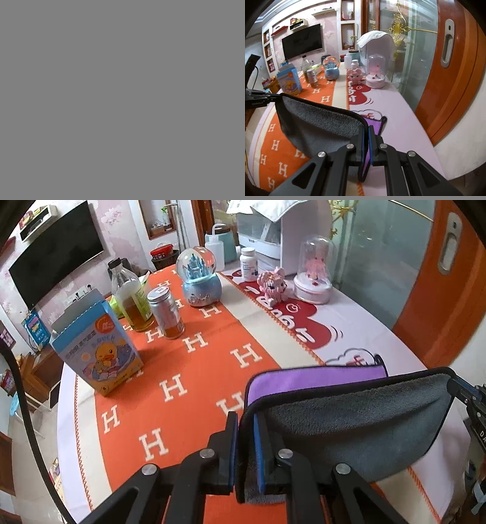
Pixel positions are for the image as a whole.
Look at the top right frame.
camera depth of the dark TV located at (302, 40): 135 cm
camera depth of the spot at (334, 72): 53 cm
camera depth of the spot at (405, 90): 67 cm
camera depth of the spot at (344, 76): 59 cm
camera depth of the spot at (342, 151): 7 cm
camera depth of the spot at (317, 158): 6 cm
